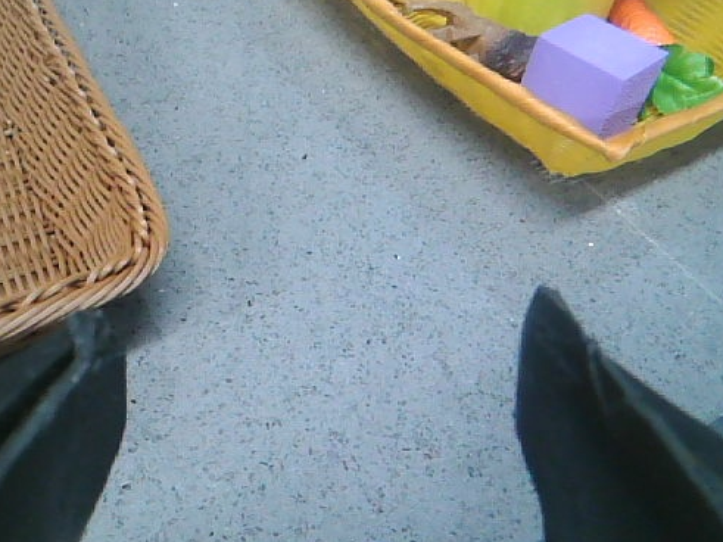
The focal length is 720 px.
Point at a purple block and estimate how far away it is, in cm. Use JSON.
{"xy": [592, 68], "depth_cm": 41.9}
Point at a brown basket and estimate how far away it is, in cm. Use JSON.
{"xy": [16, 208], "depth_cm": 36.4}
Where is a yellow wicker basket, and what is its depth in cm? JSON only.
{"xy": [719, 6], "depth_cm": 56.1}
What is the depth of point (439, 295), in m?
0.38
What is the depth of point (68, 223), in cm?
35.0
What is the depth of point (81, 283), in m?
0.28
